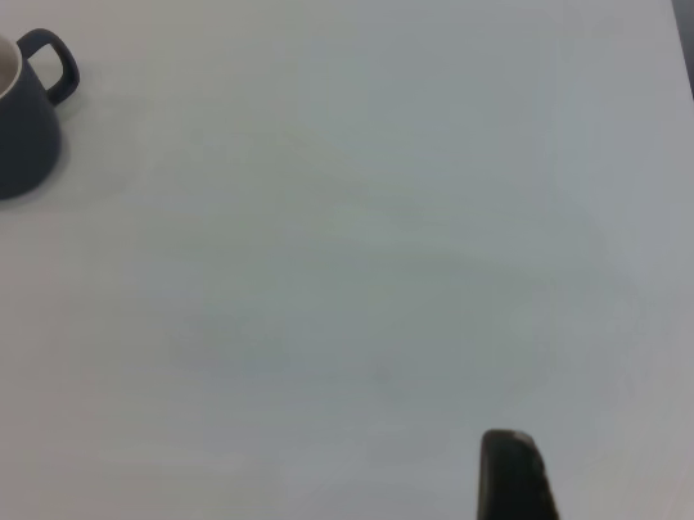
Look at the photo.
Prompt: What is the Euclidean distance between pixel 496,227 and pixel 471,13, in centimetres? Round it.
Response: Just about 21 cm.

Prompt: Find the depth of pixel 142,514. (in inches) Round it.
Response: Roughly 17 in.

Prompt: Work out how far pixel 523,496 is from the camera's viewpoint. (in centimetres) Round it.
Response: 10 cm.

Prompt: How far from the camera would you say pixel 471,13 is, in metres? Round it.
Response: Somewhere near 0.65 m.

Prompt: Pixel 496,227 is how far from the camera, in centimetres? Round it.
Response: Roughly 55 cm from the viewpoint.

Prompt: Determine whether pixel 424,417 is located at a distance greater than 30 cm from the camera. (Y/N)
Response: Y.

